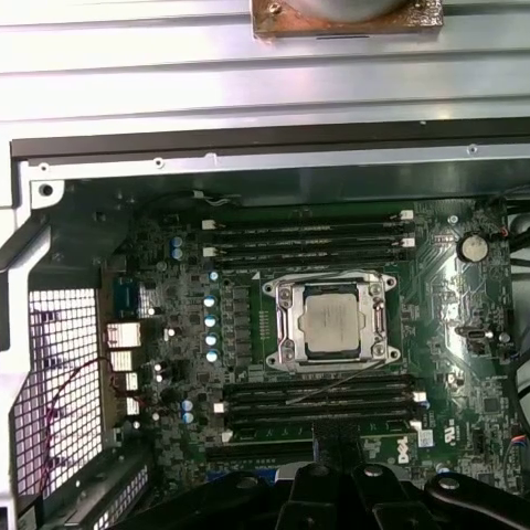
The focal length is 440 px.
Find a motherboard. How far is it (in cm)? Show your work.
Pixel: (288, 319)
Endpoints: (144, 352), (514, 344)
Span in the image = √((514 − 144)² + (352 − 344)²) = 370 px
Physical span ≈ 28.6 cm
Distance = focal length × physical span ÷ span in the image = 440 × 28.6 ÷ 370 = 34.0 cm
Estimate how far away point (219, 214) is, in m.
0.336
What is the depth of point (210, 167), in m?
0.190
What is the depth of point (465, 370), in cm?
34.0
